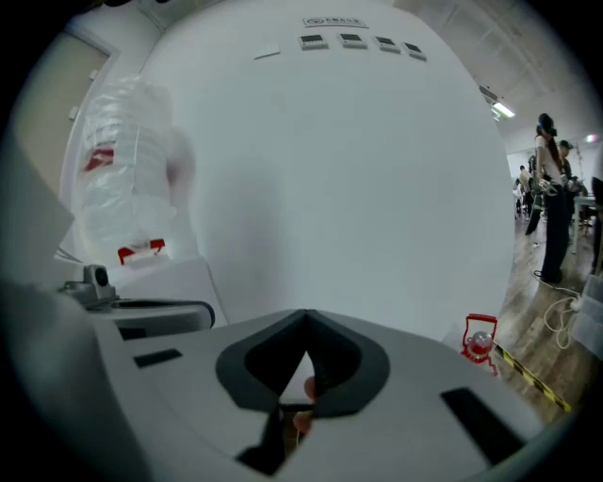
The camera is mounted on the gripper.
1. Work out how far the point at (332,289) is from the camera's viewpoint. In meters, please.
I'd say 0.334m.
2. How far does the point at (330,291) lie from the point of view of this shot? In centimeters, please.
I'd say 33.5cm.
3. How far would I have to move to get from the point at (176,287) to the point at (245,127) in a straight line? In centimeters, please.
Around 40.5cm.
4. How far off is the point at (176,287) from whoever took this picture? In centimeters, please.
About 22.9cm.
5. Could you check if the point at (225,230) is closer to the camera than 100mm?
No
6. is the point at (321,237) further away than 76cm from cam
No
